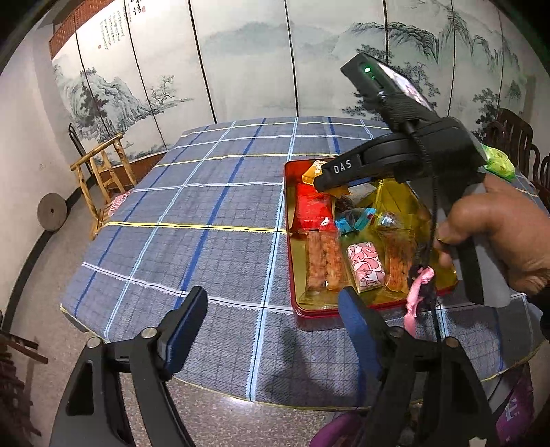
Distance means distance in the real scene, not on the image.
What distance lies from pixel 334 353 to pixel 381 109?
209 millimetres

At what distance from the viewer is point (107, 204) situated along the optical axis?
1.02 metres

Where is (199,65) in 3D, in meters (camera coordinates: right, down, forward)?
(-0.417, -0.946, 0.852)

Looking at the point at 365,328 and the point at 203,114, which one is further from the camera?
the point at 203,114

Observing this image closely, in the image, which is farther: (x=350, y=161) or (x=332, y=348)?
(x=332, y=348)

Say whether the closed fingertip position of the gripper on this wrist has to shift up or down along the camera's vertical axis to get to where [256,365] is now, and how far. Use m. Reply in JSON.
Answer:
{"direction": "down", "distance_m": 0.090}

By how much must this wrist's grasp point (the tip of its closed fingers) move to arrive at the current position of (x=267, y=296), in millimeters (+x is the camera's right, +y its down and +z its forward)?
(-6, 34, 93)

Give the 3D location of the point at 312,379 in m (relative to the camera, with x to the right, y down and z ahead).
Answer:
(0.036, 0.134, 0.159)

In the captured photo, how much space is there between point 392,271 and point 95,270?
0.45 metres

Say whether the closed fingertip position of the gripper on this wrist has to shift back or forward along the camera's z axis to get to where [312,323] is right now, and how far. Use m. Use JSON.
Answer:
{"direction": "forward", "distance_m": 0.057}

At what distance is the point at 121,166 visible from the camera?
1.44 metres

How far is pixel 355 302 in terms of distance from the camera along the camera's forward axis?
95 mm

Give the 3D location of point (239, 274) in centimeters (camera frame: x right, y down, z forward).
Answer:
(-4.1, 4.8, 24.7)

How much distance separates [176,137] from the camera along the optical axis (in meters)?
1.26

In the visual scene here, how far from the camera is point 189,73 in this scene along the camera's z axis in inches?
35.13

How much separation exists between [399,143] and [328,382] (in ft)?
0.65

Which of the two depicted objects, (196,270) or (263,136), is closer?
(196,270)

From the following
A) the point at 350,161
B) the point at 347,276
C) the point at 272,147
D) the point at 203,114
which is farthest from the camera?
the point at 203,114

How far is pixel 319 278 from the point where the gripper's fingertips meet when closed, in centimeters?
9.3

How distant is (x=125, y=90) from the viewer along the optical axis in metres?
0.95

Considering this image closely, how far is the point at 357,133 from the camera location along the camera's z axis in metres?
0.49

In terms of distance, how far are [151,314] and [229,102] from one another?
118.6 centimetres

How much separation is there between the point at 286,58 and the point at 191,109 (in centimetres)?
65.1

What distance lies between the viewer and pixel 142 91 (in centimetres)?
98.1

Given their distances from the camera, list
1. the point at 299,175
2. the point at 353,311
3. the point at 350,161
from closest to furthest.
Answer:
the point at 353,311 < the point at 350,161 < the point at 299,175

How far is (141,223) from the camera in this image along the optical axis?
33.7 centimetres

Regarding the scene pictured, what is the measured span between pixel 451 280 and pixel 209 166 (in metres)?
0.47
